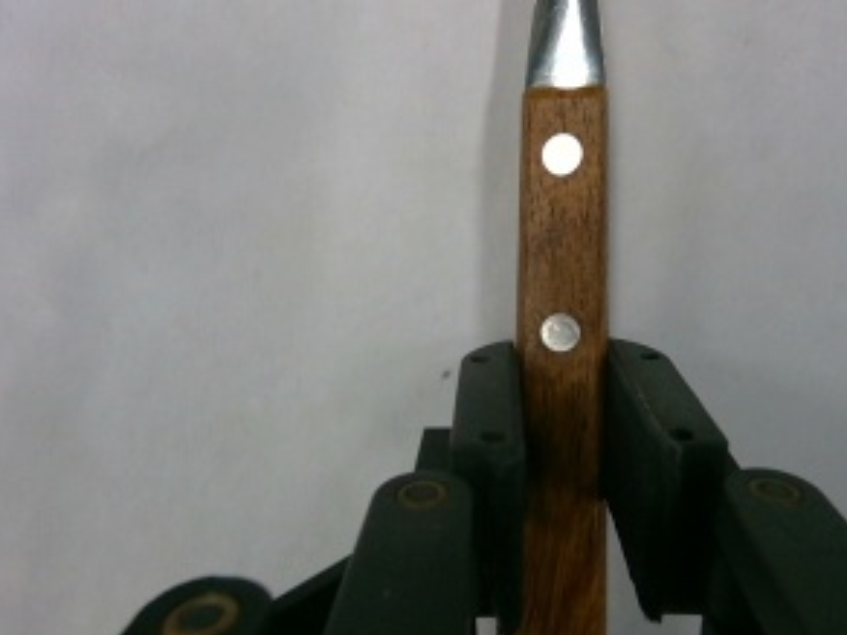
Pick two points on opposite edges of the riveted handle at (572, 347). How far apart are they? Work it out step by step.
Real size ≈ 1.2 cm
Opposite edges: (517, 347), (604, 348)
Apparent size = √((604 - 517)² + (348 - 347)²) = 87 px
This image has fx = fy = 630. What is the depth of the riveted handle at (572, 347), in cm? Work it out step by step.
Distance from the camera = focal length · real size / apparent size = 630 · 1.2 / 87 = 8.7 cm
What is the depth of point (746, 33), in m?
0.11
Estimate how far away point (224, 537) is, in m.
0.11
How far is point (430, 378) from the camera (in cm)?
10.9
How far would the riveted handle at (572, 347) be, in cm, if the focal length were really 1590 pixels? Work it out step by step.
Distance from the camera = focal length · real size / apparent size = 1590 · 1.2 / 87 = 21.9 cm
